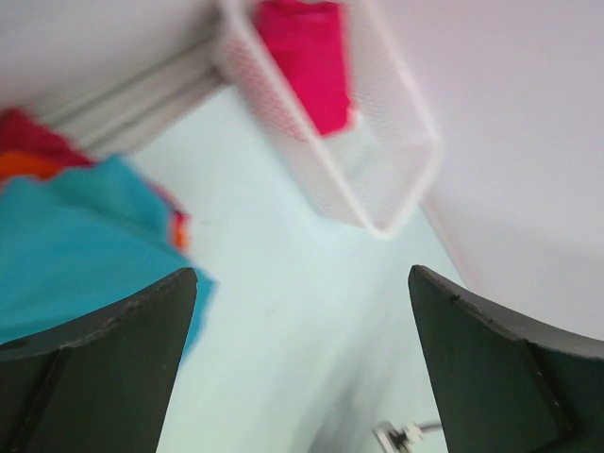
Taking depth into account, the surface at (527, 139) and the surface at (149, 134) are 54.4 centimeters apart.
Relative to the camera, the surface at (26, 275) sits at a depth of 22.1 centimeters.
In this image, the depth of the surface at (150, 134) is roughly 40.9 centimeters.
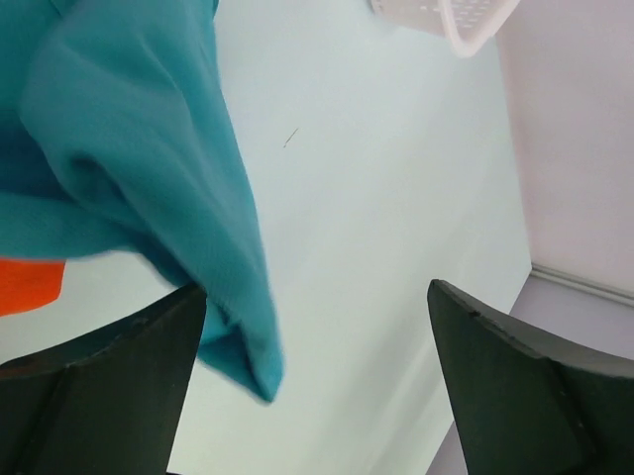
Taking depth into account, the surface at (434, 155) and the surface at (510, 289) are 58.1 centimeters apart.
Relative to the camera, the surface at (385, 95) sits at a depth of 43.5 centimeters.
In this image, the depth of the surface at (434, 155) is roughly 54.1 centimeters.
